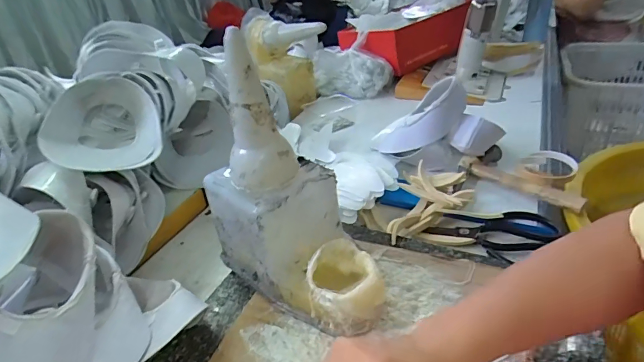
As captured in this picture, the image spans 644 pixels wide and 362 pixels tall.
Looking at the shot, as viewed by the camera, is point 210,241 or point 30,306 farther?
point 210,241

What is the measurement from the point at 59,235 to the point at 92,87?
0.849ft

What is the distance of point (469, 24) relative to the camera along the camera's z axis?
937mm

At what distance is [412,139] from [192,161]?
1.224ft

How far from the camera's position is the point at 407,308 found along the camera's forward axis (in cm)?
41.4

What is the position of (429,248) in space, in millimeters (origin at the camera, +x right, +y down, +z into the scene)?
(132, 83, 502)

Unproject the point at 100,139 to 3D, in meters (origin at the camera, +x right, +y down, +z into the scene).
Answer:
(-0.292, -0.055, 0.538)

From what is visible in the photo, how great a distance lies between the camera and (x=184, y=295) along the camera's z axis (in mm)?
409

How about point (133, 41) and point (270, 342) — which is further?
point (133, 41)

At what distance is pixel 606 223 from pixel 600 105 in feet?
3.972

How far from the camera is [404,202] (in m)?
0.606

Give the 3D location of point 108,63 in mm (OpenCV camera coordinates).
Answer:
(-316, -174, 604)

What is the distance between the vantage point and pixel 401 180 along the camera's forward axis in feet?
2.178

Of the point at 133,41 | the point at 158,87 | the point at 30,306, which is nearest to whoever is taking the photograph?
the point at 30,306

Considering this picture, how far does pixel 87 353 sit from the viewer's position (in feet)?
1.012

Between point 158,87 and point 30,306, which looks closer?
point 30,306

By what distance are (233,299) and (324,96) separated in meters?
0.645

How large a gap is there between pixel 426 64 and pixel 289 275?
0.814m

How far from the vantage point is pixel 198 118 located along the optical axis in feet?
2.412

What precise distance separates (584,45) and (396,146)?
51.75 inches

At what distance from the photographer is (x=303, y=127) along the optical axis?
84.1 centimetres

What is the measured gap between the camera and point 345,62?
0.986m

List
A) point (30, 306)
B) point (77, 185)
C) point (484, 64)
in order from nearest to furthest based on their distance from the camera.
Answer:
point (30, 306) → point (77, 185) → point (484, 64)
